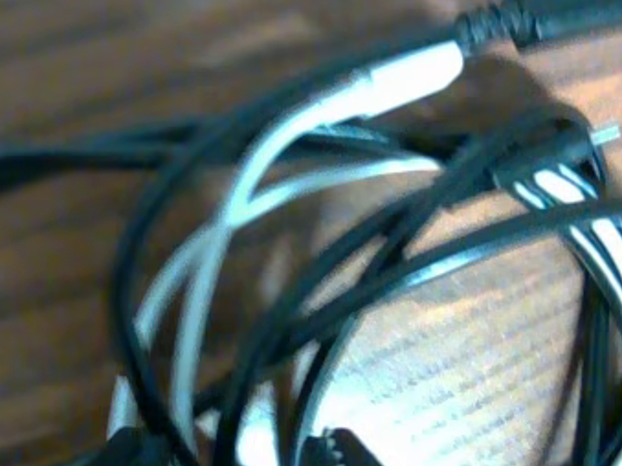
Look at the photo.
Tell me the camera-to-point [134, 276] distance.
100 mm

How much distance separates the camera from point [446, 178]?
109 mm

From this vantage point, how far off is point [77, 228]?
98 mm

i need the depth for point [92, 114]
97 mm

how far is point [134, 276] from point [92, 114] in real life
28 mm

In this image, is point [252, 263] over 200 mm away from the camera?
No

